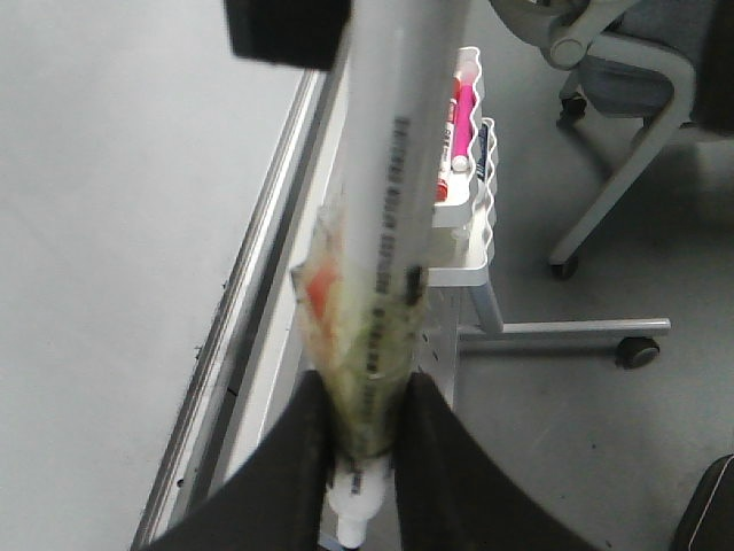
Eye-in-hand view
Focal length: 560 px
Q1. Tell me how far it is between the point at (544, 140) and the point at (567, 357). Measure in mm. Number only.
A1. 626

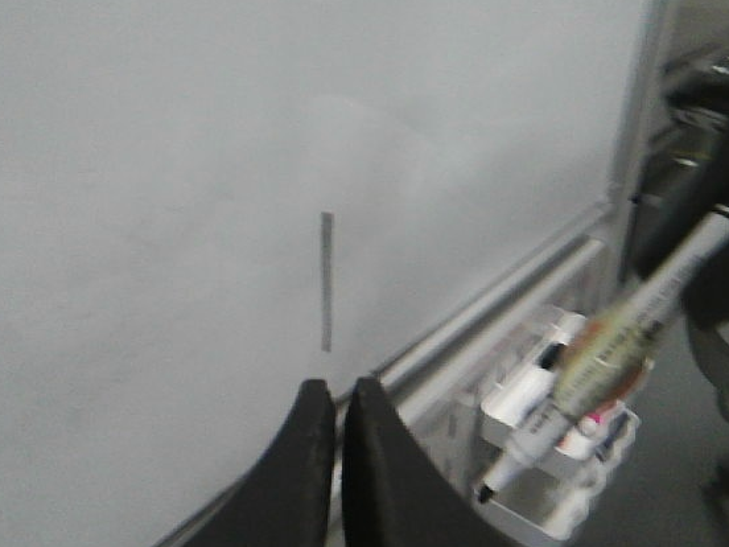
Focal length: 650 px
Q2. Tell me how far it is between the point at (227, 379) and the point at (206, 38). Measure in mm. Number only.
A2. 129

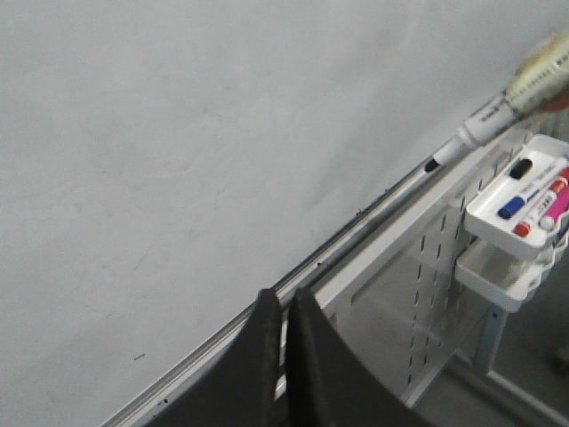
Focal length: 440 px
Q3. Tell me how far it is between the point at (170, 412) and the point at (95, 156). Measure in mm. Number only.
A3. 121

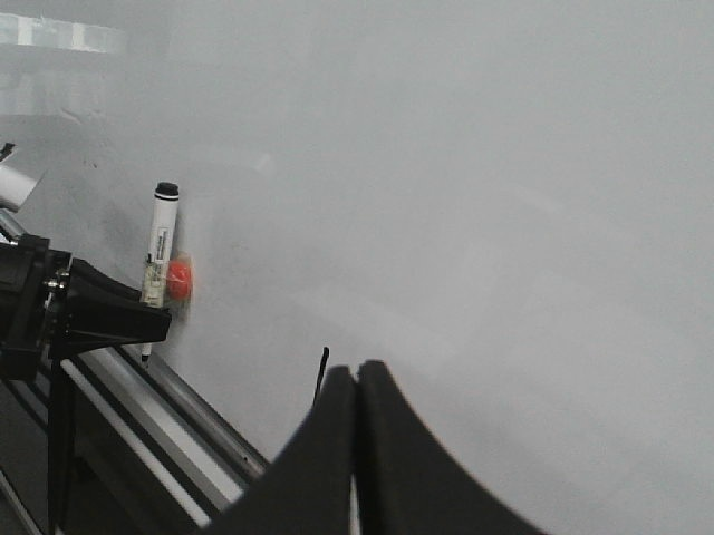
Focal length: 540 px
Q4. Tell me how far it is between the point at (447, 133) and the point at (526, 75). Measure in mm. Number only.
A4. 40

